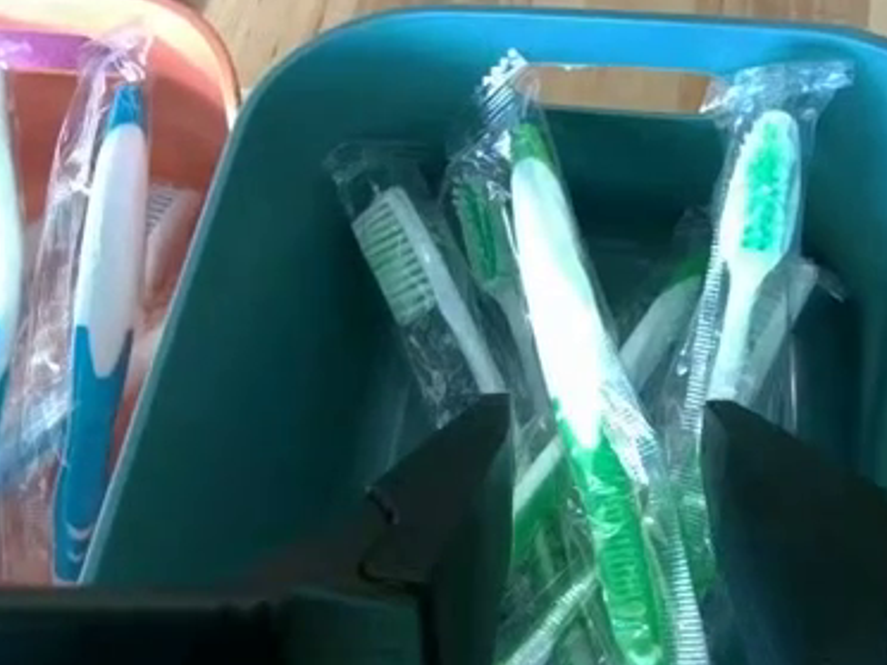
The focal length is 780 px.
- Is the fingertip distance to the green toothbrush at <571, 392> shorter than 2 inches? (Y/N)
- Y
